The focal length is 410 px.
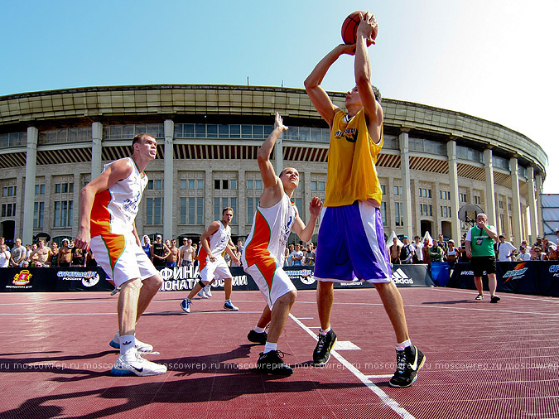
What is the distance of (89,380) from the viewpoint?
3148 millimetres

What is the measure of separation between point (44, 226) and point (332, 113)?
147 feet

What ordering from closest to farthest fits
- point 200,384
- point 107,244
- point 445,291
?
1. point 200,384
2. point 107,244
3. point 445,291

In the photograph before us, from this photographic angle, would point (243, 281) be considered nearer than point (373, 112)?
No

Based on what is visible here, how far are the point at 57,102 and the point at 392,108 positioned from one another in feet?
110

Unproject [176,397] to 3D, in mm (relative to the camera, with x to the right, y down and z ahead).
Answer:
(-691, 1262, 2734)

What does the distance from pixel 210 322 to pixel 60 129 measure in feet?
139

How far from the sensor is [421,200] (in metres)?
46.2

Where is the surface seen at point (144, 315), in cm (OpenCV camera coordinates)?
(-252, 198, 757)

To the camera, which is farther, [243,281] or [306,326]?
[243,281]

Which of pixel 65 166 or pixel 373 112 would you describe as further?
pixel 65 166

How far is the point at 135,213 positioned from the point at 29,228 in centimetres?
4256

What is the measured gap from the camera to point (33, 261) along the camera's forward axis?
1883cm

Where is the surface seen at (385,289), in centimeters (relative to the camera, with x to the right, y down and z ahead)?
(84, 63, 323)

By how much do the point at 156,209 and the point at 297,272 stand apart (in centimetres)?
2771

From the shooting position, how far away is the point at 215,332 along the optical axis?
5.55 metres

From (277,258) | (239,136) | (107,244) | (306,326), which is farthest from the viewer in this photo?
(239,136)

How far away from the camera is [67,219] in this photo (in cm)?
4139

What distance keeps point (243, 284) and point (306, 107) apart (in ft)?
92.5

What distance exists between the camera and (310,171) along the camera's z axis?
42.6m

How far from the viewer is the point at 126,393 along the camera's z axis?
280 cm

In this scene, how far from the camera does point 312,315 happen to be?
7315mm

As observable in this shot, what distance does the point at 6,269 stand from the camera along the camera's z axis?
1596 cm
